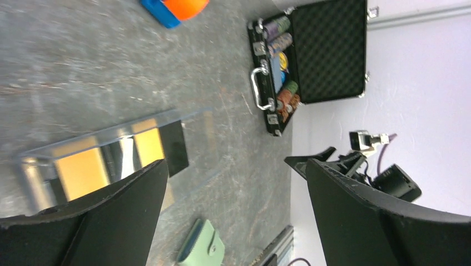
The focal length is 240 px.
Operator: fingertips—the green card holder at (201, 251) distance (m)? A rough figure will do. Return JSON.
Robot: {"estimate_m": 0.30}
